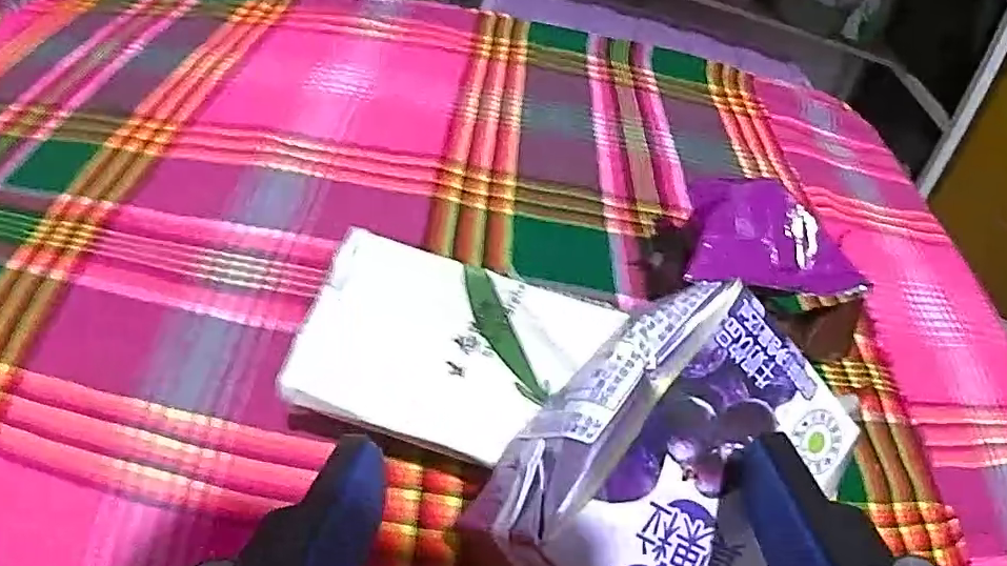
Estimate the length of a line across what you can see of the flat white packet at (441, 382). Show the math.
Real size ≈ 4.3 cm
Edge pixels: (421, 446), (477, 267)
Apparent size = √((477 − 421)² + (446 − 267)²) = 188 px
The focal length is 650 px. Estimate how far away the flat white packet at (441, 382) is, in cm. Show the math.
Depth = focal length × real size / apparent size = 650 × 4.3 / 188 = 14.9 cm
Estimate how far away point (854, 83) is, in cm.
121.6
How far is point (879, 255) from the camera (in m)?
0.283
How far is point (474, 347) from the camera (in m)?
0.149
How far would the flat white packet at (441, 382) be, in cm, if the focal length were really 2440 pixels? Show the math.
Depth = focal length × real size / apparent size = 2440 × 4.3 / 188 = 55.8 cm
